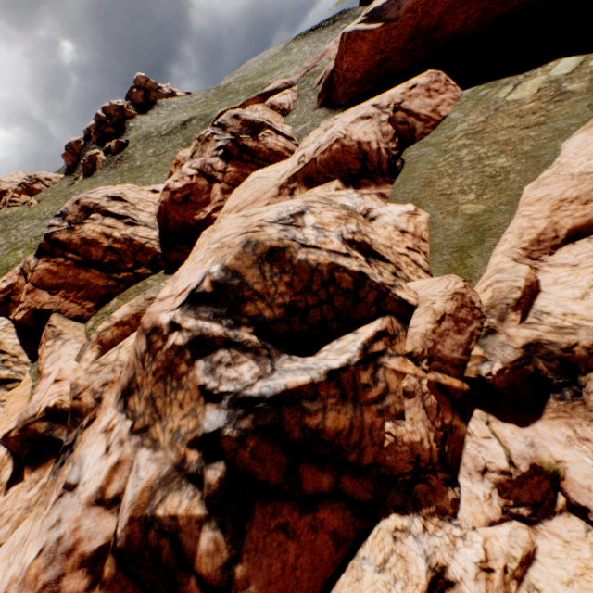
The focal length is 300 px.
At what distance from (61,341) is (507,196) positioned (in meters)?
29.4

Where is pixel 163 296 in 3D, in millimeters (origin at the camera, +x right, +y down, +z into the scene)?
(-4330, 15, 9656)

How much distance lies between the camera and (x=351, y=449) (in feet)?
22.6

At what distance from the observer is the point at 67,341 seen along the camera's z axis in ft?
71.4

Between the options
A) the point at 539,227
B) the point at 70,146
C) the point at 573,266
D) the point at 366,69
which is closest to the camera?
the point at 573,266

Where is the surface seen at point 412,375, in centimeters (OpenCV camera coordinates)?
(307, 209, 782)

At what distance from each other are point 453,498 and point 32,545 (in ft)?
31.7

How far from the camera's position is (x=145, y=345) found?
8406 millimetres

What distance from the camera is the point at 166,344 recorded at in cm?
788

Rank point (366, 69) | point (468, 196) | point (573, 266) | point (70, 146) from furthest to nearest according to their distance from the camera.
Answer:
1. point (70, 146)
2. point (366, 69)
3. point (468, 196)
4. point (573, 266)

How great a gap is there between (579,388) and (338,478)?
635cm

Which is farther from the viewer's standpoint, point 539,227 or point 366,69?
point 366,69

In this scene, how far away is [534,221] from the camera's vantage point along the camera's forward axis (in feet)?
33.3

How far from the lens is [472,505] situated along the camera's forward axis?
7.11 metres

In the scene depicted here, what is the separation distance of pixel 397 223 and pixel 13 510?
869 inches

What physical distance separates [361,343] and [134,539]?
6.64 meters

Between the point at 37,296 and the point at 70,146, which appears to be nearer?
the point at 37,296

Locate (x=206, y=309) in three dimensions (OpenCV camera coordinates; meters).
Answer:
(-2.49, 0.37, 8.19)

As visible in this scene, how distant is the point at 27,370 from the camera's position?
23188mm

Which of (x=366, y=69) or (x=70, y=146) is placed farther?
(x=70, y=146)

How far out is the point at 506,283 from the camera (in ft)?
29.6

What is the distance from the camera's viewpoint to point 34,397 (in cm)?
1725

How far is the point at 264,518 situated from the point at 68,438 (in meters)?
12.7
